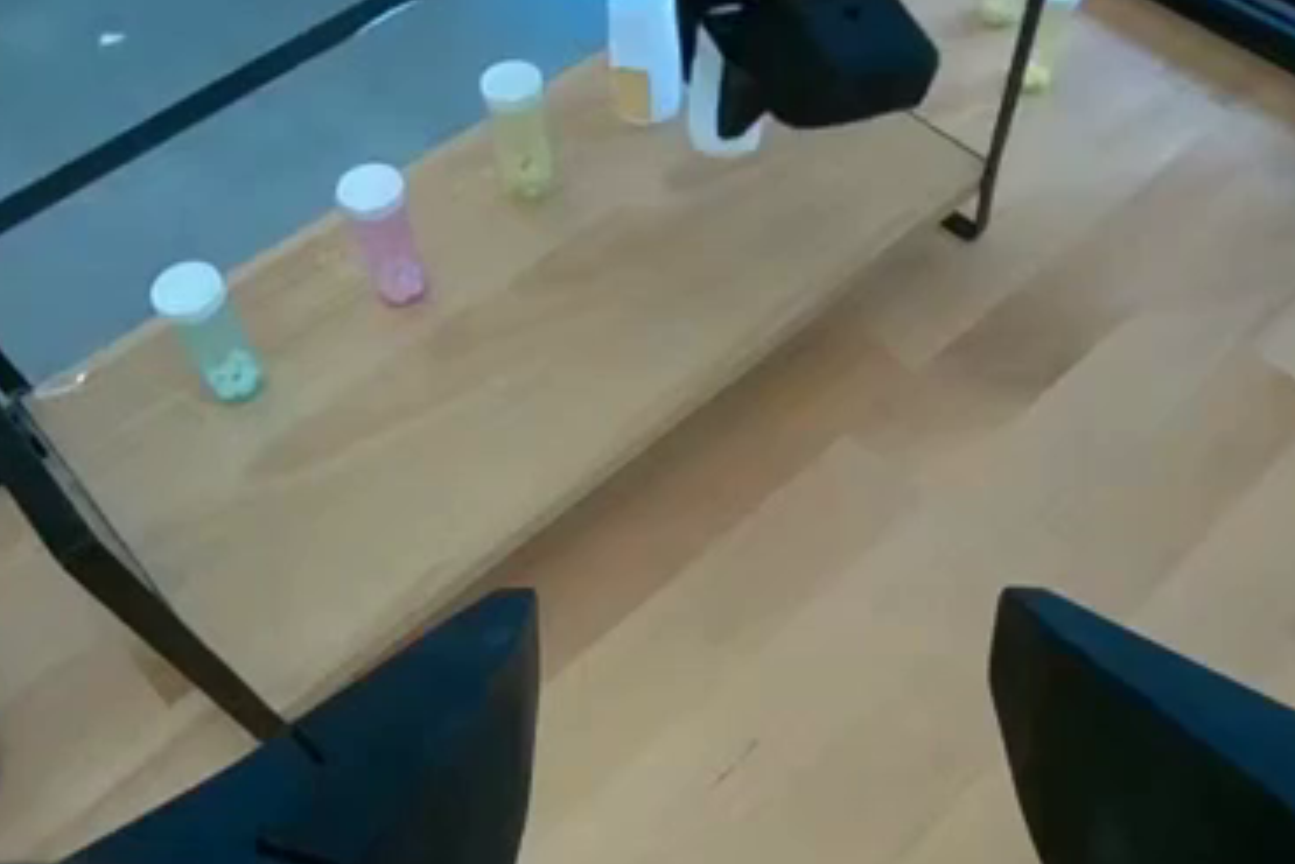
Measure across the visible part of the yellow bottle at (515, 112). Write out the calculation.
Real span ≈ 6.4 cm
Edges: (508, 60), (528, 198)
Span in the image = √((528 - 508)² + (198 - 60)²) = 139 px
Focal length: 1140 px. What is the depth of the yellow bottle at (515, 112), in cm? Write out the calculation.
Depth = focal length × real span / span in the image = 1140 × 6.4 / 139 = 52.5 cm
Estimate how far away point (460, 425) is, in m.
0.467
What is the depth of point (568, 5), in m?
2.069
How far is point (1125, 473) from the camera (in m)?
0.497
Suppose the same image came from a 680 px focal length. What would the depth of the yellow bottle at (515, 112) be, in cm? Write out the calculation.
Depth = focal length × real span / span in the image = 680 × 6.4 / 139 = 31.3 cm
